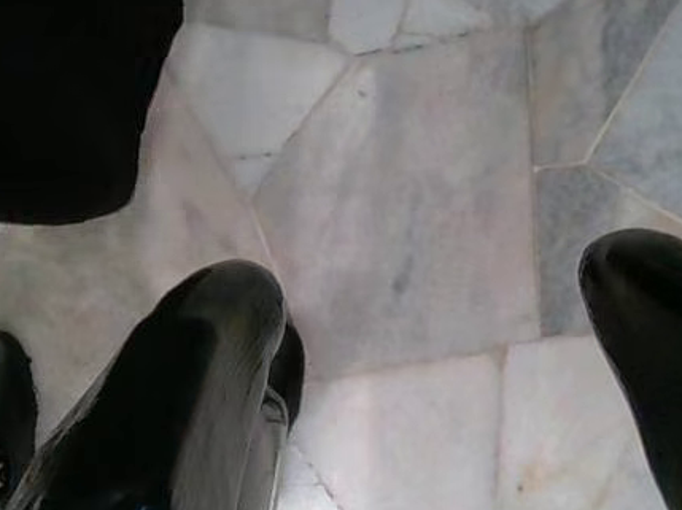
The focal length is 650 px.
distance camera the marble tile floor located at (418, 189) ~64.5 cm
Is it more than 130 cm from the camera to the point at (426, 504)? no
the depth at the point at (288, 119)? ~65.1 cm
How much distance separates the camera from the point at (199, 23)? ~65.9 cm
what depth is the point at (80, 351) at ~64.3 cm
